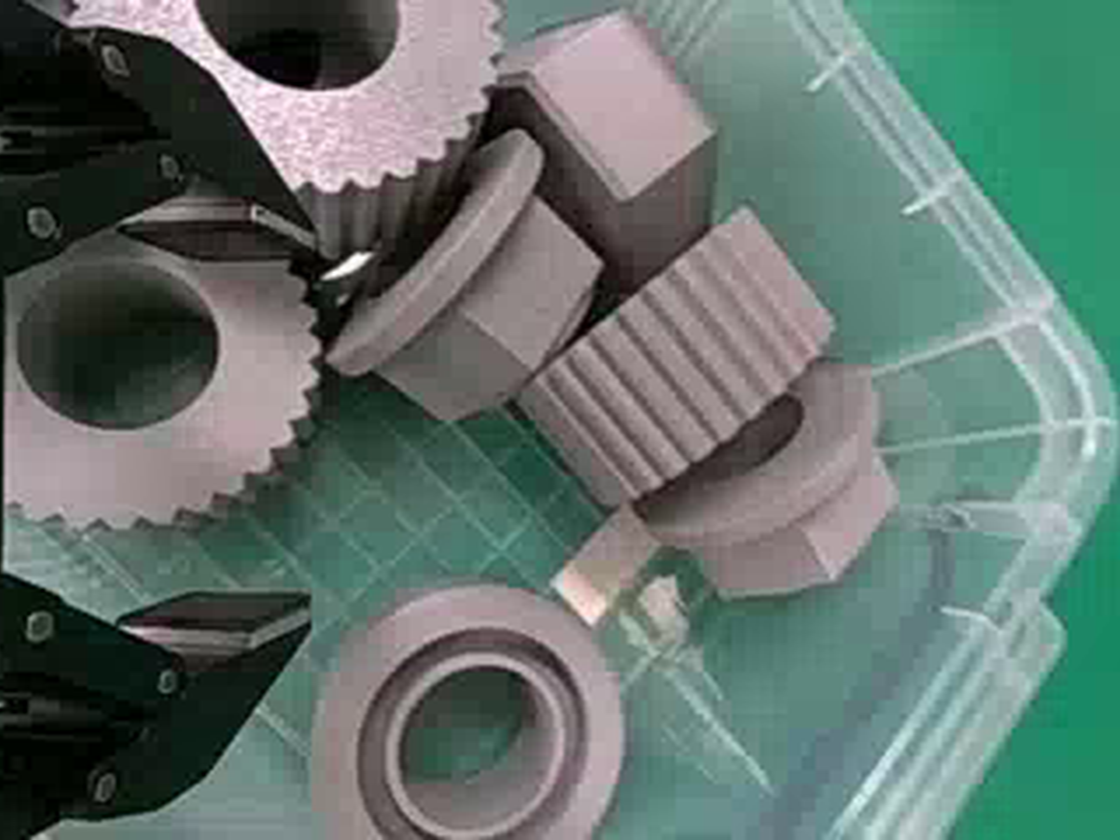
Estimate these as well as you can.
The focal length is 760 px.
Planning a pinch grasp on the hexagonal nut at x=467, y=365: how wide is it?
0.031 m.
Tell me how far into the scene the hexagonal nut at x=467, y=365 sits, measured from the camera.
0.232 m.
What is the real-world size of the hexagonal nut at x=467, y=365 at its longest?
0.072 m.
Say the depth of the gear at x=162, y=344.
0.261 m.
